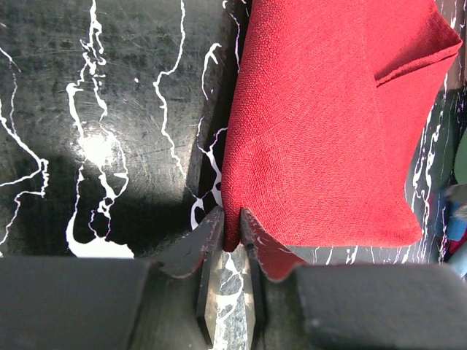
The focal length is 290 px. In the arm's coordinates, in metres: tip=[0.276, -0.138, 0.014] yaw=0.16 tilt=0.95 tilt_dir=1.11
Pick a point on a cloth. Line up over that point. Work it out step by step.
Cloth: at (341, 76)
Where the gripper would land: (230, 214)
Gap right in the image ≈ 0.086 m
Gap up in the image ≈ 0.080 m
Image right, in the arm's axes = (cos(yaw), sin(yaw)) = (cos(0.16), sin(0.16)) = (0.987, 0.159)
Image up, in the arm's axes = (-sin(yaw), cos(yaw)) = (-0.159, 0.987)
Move = gap right × image right + gap up × image up = 0.086 × (0.987, 0.159) + 0.080 × (-0.159, 0.987) = (0.072, 0.093) m
New position = tip + move = (0.276, -0.138) + (0.072, 0.093) = (0.348, -0.045) m
Distance to move = √(0.072² + 0.093²) = 0.118 m
Lined up to begin with (within 0.02 m)? 0.118 ≥ 0.02, so no
